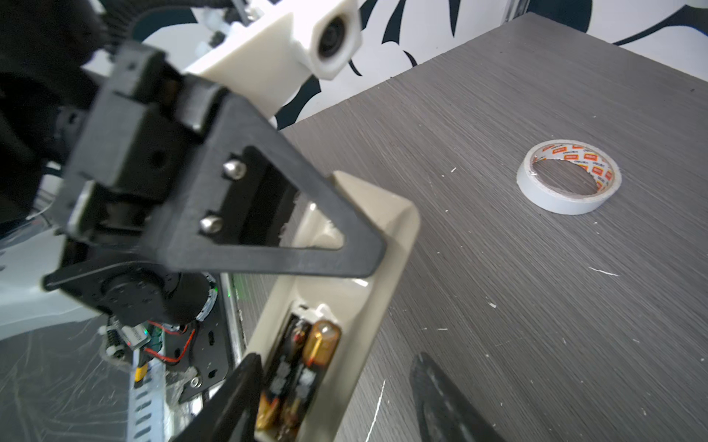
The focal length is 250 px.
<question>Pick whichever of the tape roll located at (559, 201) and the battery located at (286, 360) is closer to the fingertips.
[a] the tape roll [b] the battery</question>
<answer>b</answer>
